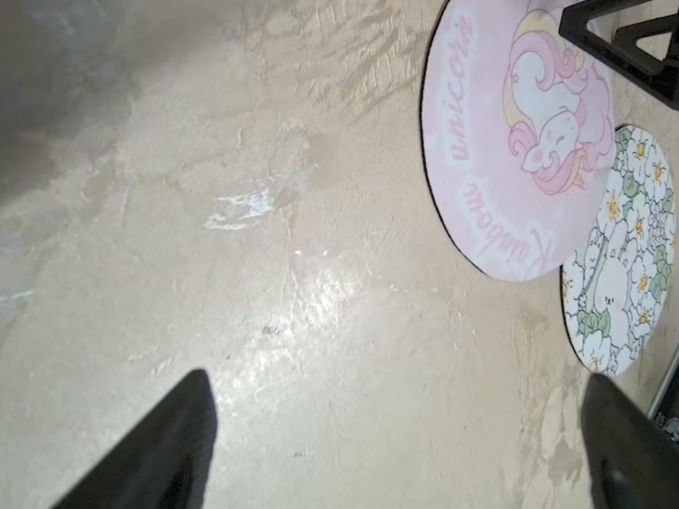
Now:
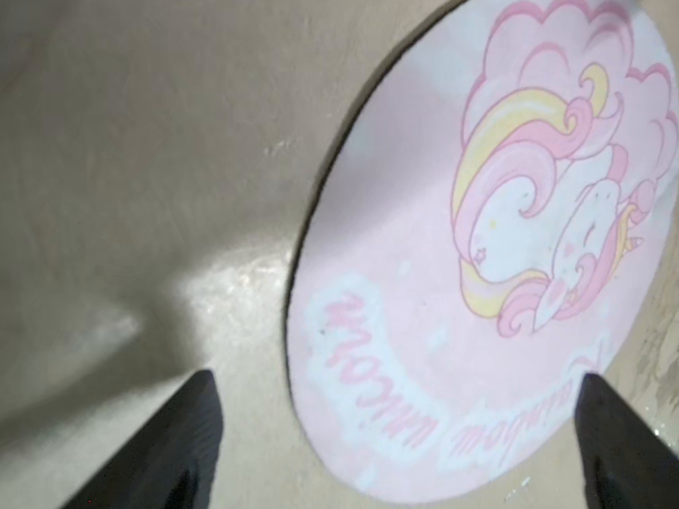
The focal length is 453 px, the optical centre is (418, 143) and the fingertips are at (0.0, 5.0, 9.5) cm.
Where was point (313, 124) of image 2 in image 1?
[187, 345]
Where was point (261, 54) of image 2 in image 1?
[144, 311]
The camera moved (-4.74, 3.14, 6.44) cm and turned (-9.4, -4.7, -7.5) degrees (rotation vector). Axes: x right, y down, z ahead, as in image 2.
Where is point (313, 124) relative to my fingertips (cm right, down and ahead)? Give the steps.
In image 1: (187, 345)
Lens distortion: small, but non-square pixels can throw off triangulation
Depth by eye: about 10.2 cm
Right of the camera = (x - centre x) * depth / focal length = (313 - 418) * 10.2 / 453 = -2.4 cm
Down from the camera = (y - centre y) * depth / focal length = (124 - 143) * 10.2 / 453 = -0.4 cm
Offset = (right, down, depth) - fingertips = (-2.4, -0.4, 10.2) - (0.0, 5.0, 9.5) = (-2.4, -5.4, 0.7) cm
Would the fingertips close on that exact spot? no
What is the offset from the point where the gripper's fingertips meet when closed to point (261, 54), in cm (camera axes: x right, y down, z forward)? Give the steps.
In image 1: (144, 311)
Lens distortion: small, but non-square pixels can throw off triangulation
Depth by eye: about 9.2 cm
Right of the camera = (x - centre x) * depth / focal length = (261 - 418) * 9.2 / 453 = -3.2 cm
Down from the camera = (y - centre y) * depth / focal length = (54 - 143) * 9.2 / 453 = -1.8 cm
Offset = (right, down, depth) - fingertips = (-3.2, -1.8, 9.2) - (0.0, 5.0, 9.5) = (-3.2, -6.8, -0.3) cm
Would the fingertips close on that exact spot? no
